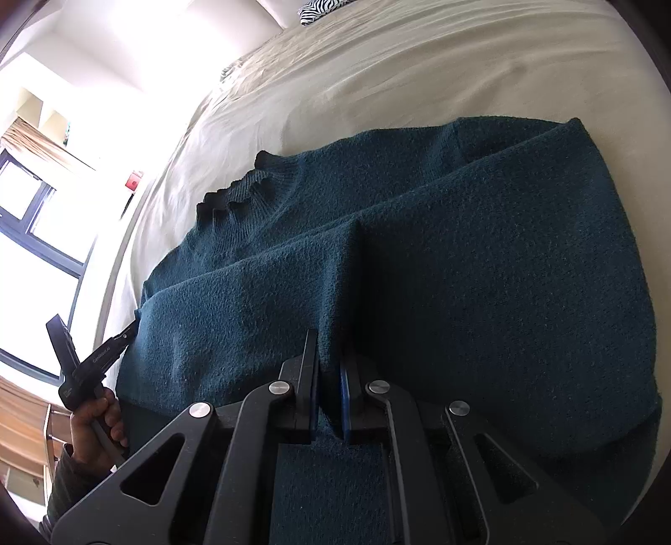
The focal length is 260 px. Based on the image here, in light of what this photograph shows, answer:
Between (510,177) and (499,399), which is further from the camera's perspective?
(510,177)

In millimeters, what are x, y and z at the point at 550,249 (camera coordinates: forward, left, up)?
(81, -94, 8)

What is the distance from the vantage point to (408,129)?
14.8cm

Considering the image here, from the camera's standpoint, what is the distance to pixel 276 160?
0.711ft

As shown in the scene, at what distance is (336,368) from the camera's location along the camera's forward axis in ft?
0.321

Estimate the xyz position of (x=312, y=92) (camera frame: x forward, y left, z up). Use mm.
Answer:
(254, 23, 206)

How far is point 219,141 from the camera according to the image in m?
0.378

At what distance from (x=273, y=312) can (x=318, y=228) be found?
0.061 m

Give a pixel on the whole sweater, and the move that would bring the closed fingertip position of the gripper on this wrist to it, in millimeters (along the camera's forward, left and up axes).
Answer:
[461,260], offset (-25, -57, 40)

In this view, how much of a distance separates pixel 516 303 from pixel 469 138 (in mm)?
97

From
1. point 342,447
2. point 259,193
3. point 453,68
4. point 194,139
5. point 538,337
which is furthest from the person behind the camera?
point 194,139

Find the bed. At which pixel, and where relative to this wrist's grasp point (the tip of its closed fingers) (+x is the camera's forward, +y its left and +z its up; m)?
(420,67), offset (0.037, -0.076, 0.211)

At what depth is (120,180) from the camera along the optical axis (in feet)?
5.295

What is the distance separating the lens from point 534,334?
7.5 centimetres

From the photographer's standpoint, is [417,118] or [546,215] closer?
[546,215]

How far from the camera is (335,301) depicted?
0.375 ft

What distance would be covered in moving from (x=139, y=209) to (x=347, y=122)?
1.552m

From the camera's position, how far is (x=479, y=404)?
0.079m
